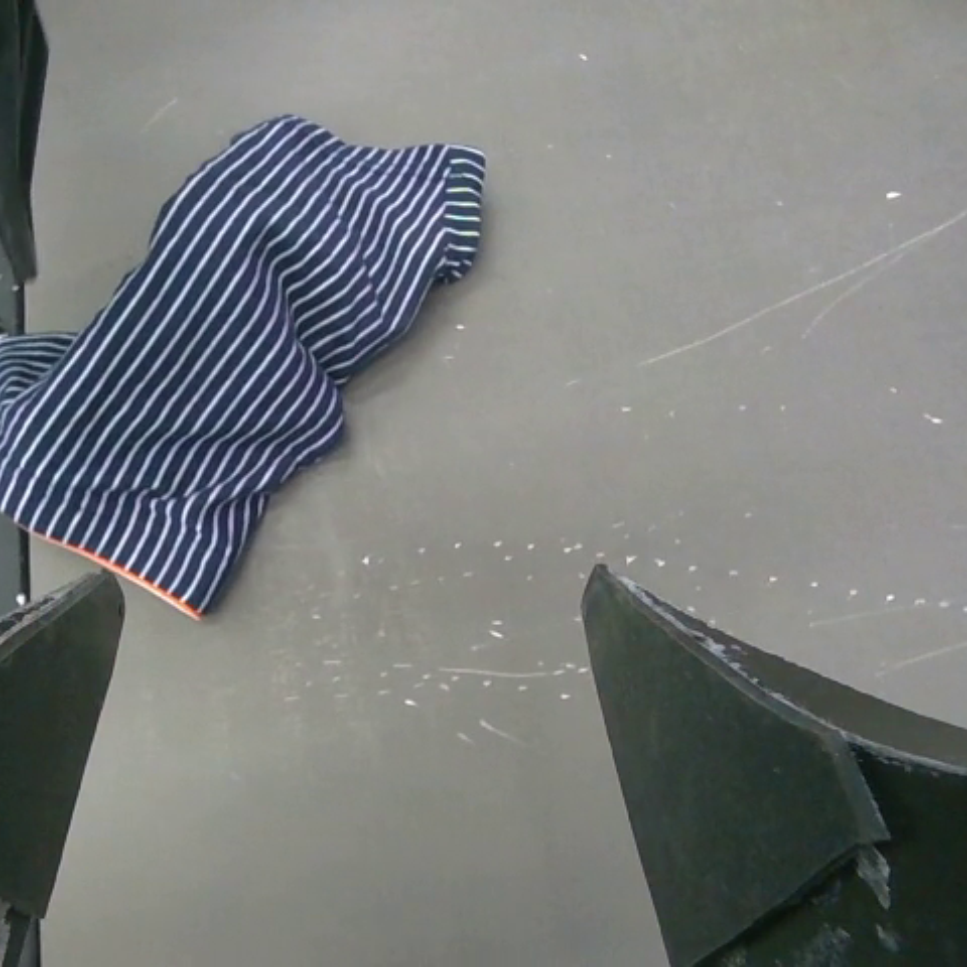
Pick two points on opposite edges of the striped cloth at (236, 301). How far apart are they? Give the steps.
True size ≈ 20.1 cm
Edges: (52, 540), (355, 148)
Size in pixels = √((355 - 52)² + (540 - 148)²) = 495 px
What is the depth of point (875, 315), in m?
0.338
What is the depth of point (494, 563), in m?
0.308
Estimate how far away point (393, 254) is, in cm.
32.5
